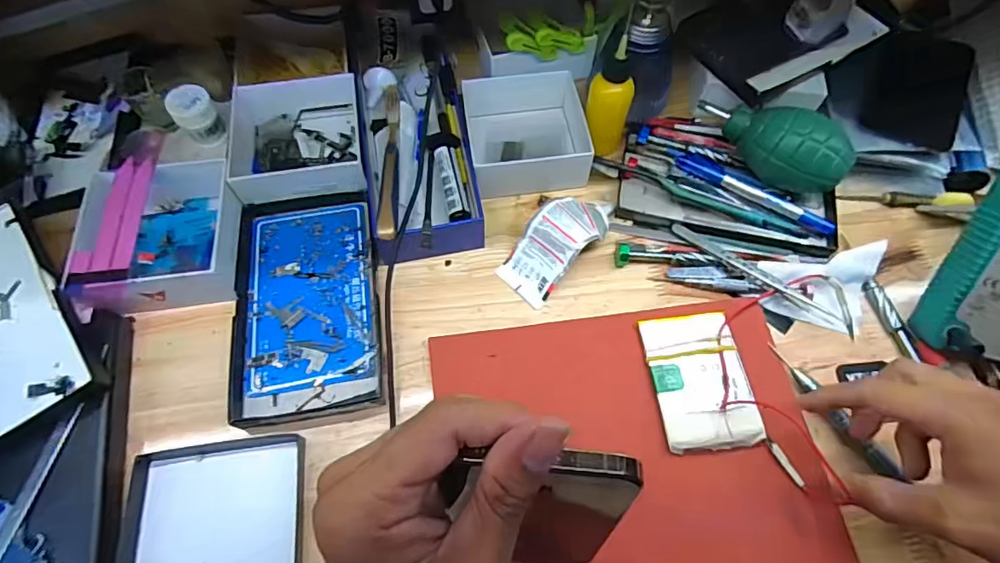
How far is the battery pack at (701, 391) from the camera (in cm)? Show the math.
Endpoints: (684, 315), (719, 450)
Physical size: about 9.6 cm
Apparent size = sqrt((719 - 684)^2 + (450 - 315)^2) = 139 px
Focal length: about 510 px
Distance = focal length * physical size / apparent size = 510 * 9.6 / 139 = 35.2 cm
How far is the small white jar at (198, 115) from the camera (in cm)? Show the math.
Endpoints: (176, 86), (217, 144)
Physical size: about 6.0 cm
Apparent size = sqrt((217 - 176)^2 + (144 - 86)^2) = 71 px
Distance = focal length * physical size / apparent size = 510 * 6.0 / 71 = 43.1 cm
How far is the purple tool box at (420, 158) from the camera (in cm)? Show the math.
Endpoints: (380, 66), (409, 261)
Physical size: about 16.2 cm
Apparent size = sqrt((409 - 380)^2 + (261 - 66)^2) = 197 px
Distance = focal length * physical size / apparent size = 510 * 16.2 / 197 = 41.9 cm
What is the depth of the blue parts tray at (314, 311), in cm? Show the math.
Endpoints: (302, 198), (302, 421)
Physical size: about 16.6 cm
Apparent size = 421 - 198 = 223 px
Distance = focal length * physical size / apparent size = 510 * 16.6 / 223 = 38.0 cm
